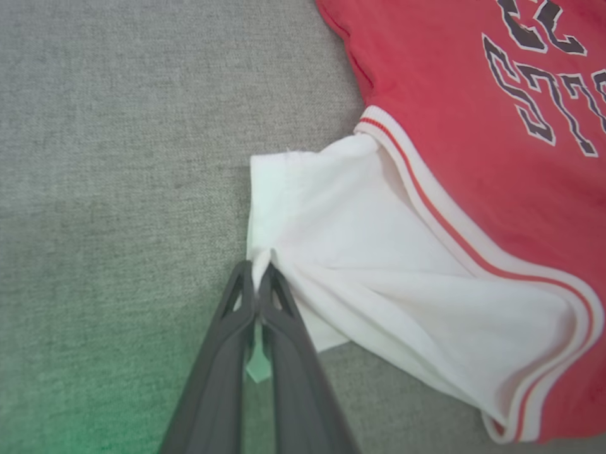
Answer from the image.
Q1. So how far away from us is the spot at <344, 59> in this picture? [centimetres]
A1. ~14.6 centimetres.

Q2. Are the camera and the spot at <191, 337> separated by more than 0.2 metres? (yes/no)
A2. No.

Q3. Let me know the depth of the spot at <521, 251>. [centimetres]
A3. ~13.0 centimetres.

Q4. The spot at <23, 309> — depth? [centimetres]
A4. ~8.1 centimetres.

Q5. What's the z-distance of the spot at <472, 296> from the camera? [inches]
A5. ~4.5 inches.

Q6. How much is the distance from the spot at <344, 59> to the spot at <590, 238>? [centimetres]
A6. ~13.5 centimetres.

